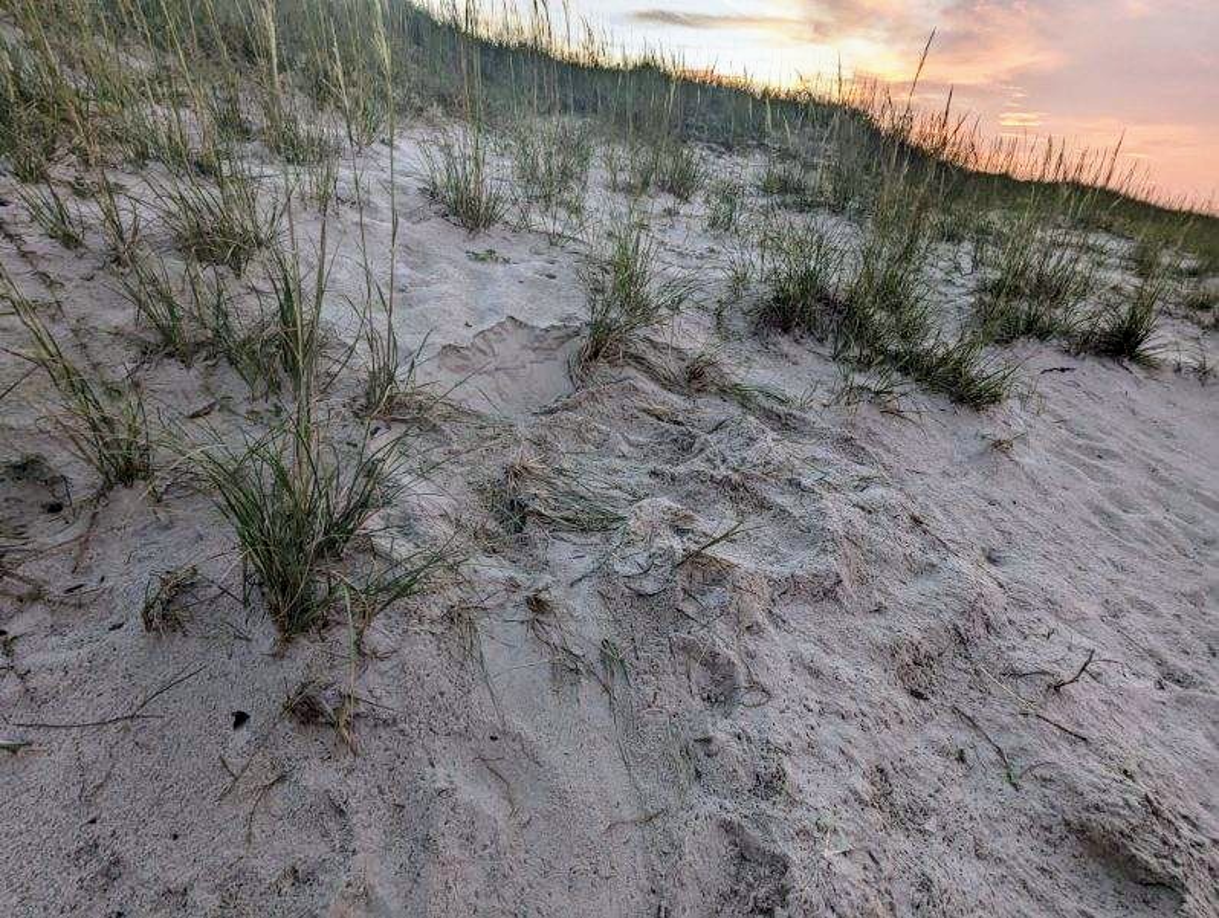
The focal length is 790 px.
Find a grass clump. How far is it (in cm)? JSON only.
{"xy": [306, 518], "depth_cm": 154.4}
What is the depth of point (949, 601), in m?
2.059
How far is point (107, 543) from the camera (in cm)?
170.1
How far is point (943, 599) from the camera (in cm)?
206.4
